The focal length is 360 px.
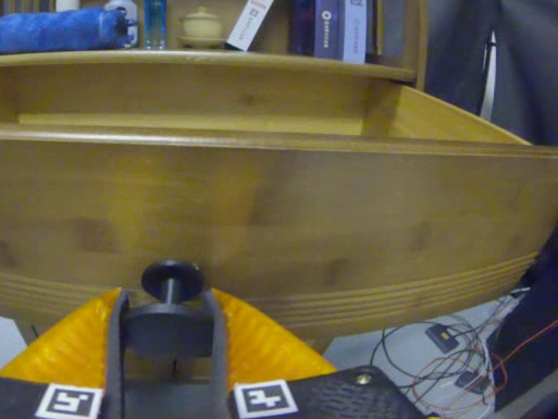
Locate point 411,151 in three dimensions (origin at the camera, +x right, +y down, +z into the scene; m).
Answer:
(0.064, -0.028, 0.159)

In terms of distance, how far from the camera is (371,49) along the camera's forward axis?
1.522ft

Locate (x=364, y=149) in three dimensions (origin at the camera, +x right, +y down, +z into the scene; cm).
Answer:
(3.9, -2.8, 15.2)

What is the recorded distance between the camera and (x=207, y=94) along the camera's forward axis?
0.412 m

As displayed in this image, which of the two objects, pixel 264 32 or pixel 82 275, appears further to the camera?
pixel 264 32

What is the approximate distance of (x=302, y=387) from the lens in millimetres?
80

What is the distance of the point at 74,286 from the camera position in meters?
0.149

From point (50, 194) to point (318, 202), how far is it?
0.373 feet

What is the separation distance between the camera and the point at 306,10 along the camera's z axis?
1.585 feet

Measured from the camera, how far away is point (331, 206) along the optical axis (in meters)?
0.157

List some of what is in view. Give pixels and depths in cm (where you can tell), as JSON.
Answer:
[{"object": "white-and-blue plastic bottle", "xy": [122, 10]}, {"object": "wide bamboo-wood drawer", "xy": [183, 210], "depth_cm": 14.1}, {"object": "small beige lidded ceramic jar", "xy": [201, 27], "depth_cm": 49.9}, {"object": "small dark round drawer knob", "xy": [173, 283], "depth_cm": 14.7}, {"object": "rolled blue fuzzy towel", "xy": [58, 29], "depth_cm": 29.8}]

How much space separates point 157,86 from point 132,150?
31.9 centimetres

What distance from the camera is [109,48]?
34.7 centimetres

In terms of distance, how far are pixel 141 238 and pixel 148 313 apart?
42mm

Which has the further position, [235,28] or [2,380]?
[235,28]

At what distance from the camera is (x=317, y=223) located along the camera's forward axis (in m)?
0.159

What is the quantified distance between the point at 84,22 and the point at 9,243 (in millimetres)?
334

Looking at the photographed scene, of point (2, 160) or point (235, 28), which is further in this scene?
point (235, 28)
